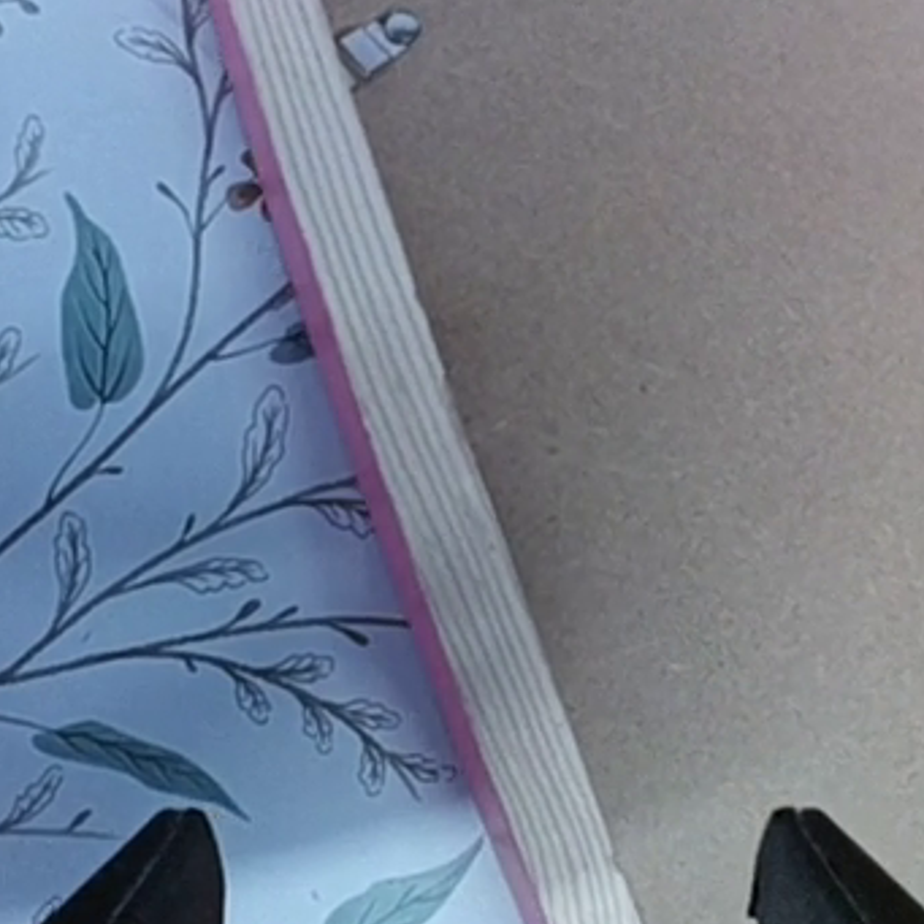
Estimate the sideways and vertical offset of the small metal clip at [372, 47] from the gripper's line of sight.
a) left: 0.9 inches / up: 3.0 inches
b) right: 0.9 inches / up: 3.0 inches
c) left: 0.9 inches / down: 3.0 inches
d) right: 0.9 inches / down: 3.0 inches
a) left: 0.9 inches / up: 3.0 inches
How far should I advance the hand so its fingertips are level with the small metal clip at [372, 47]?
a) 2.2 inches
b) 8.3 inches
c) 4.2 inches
c) 4.2 inches
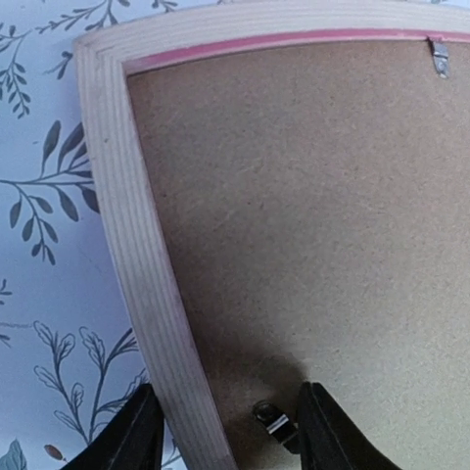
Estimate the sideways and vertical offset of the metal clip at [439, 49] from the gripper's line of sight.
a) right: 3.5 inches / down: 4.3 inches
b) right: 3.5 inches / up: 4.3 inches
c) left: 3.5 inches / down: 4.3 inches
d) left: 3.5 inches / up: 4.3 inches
b) right: 3.5 inches / up: 4.3 inches
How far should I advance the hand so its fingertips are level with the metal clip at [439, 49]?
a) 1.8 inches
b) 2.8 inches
b) 2.8 inches
